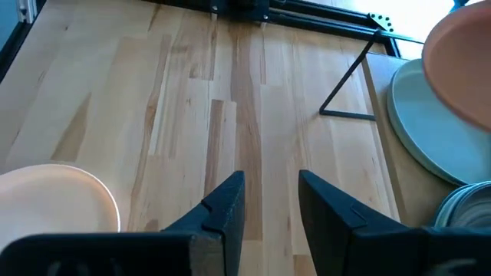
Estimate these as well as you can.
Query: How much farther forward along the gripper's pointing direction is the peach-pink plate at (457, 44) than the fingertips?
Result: It's 201 millimeters.
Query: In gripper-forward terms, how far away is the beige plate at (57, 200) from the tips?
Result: Roughly 177 millimeters ahead of the tips.
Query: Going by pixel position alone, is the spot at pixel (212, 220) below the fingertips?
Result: Yes.
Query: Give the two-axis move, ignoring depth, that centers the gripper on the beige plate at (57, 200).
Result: You'd go 264 millimeters left and 133 millimeters down.
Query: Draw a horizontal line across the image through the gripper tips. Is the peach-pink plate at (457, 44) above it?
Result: Yes.
